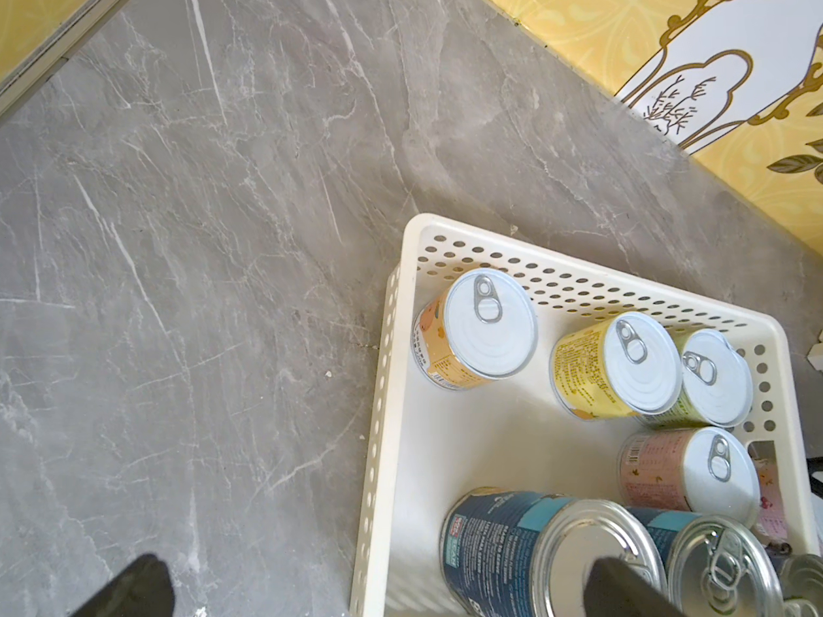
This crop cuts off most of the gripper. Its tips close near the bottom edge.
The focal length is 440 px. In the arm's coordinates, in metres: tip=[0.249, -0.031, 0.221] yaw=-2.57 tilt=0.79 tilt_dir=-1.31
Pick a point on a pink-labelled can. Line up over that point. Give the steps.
Pink-labelled can: at (684, 468)
Where the gripper would land: (277, 501)
Gap right in the image ≈ 0.295 m
Gap up in the image ≈ 0.017 m
Image right, in the arm's axes = (cos(yaw), sin(yaw)) = (cos(-2.57), sin(-2.57)) = (-0.841, -0.541)
Image up, in the arm's axes = (-sin(yaw), cos(yaw)) = (0.541, -0.841)
Move = gap right · image right + gap up · image up = 0.295 · (-0.841, -0.541) + 0.017 · (0.541, -0.841) = (-0.239, -0.174) m
New position = tip + move = (0.249, -0.031) + (-0.239, -0.174) = (0.010, -0.205) m
Length of the move = √((-0.239)² + (-0.174)²) = 0.296 m
Lined up to begin with (within 0.02 m)? 0.296 ≥ 0.02, so no
